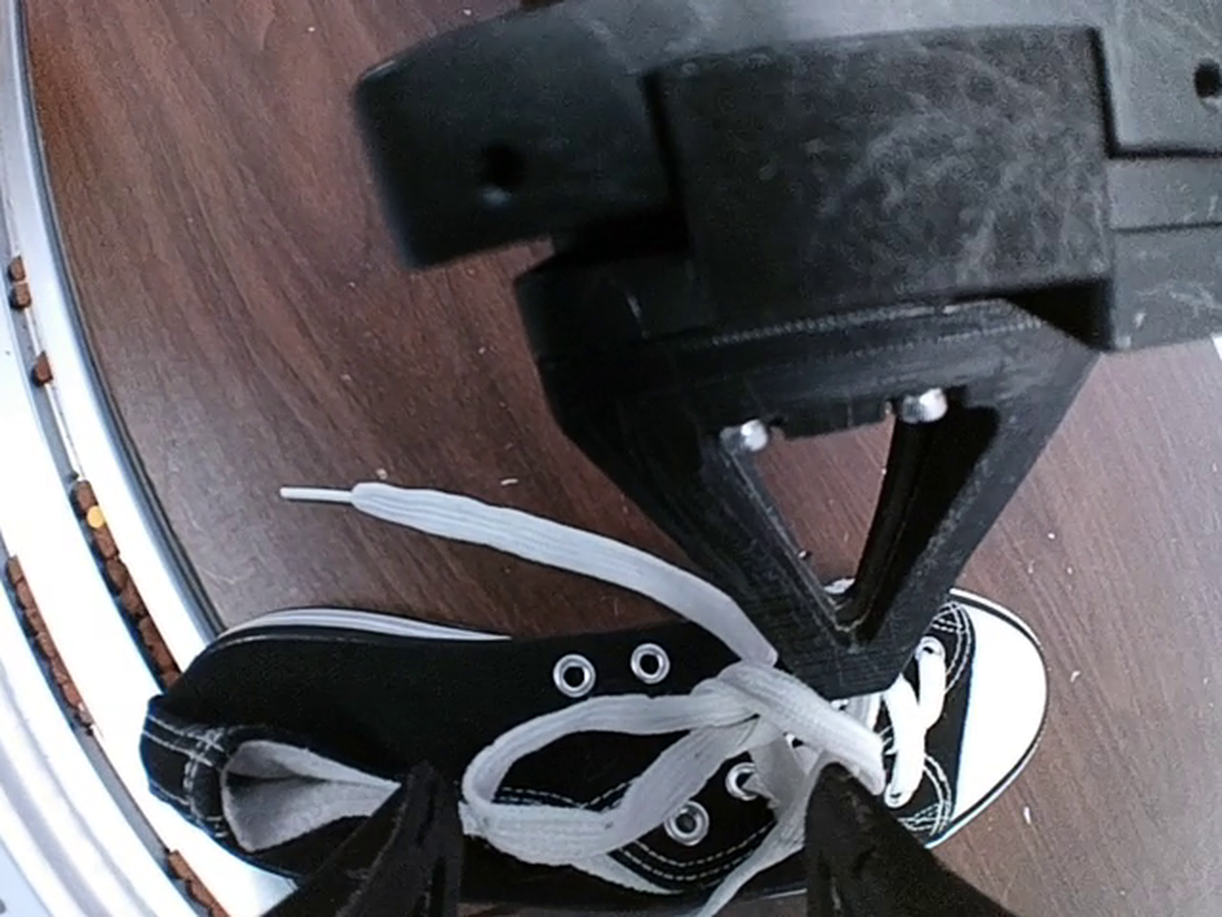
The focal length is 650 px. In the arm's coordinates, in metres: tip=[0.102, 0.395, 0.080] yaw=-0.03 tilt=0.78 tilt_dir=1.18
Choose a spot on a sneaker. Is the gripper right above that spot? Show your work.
Sneaker: at (575, 782)
Spot straight below the gripper: (583, 770)
Offset right in the image ≈ -0.002 m
Offset up in the image ≈ -0.002 m
Image right, in the arm's axes = (cos(yaw), sin(yaw)) = (cos(-0.03), sin(-0.03)) = (1.000, -0.030)
Image up, in the arm's axes = (-sin(yaw), cos(yaw)) = (0.030, 1.000)
Move = offset right × image right + offset up × image up = -0.002 × (1.000, -0.030) + (-0.002) × (0.030, 1.000) = (-0.002, -0.002) m
Target = tip + move = (0.102, 0.395) + (-0.002, -0.002) = (0.100, 0.393) m
Length of the move = √((-0.002)² + (-0.002)²) = 0.003 m
Lined up (within 0.02 m)? 0.003 < 0.02, so yes
